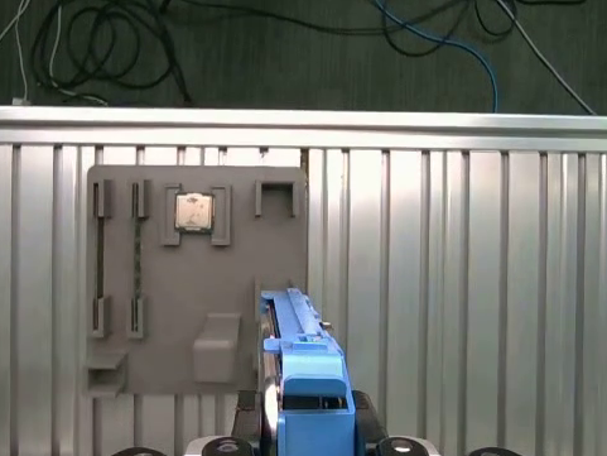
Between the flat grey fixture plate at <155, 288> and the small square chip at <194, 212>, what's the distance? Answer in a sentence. The real-world distance between the flat grey fixture plate at <155, 288> and the small square chip at <194, 212> is approximately 8.3 cm.
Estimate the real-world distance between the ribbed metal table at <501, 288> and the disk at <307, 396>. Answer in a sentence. Measured point to point, the ribbed metal table at <501, 288> and the disk at <307, 396> are 41.5 cm apart.
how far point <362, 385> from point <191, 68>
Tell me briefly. As the crow flies, point <362, 385> to point <191, 68> is 106.1 cm.
